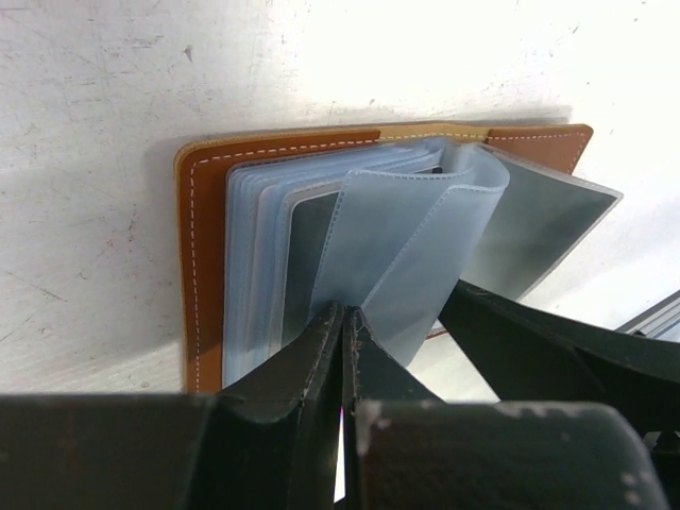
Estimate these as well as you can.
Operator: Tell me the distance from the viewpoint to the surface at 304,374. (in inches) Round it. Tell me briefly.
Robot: The surface at 304,374 appears at a camera distance of 3 in.
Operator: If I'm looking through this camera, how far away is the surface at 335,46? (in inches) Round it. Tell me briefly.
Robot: Measured from the camera, the surface at 335,46 is 4 in away.
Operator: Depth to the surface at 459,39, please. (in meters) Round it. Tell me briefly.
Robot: The estimated depth of the surface at 459,39 from the camera is 0.13 m.
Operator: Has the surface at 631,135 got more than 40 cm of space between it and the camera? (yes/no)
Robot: no
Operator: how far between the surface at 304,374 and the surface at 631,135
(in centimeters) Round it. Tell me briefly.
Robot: distance from the surface at 304,374 to the surface at 631,135 is roughly 22 cm
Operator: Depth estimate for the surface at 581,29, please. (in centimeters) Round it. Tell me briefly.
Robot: From the lens, the surface at 581,29 is about 16 cm away.
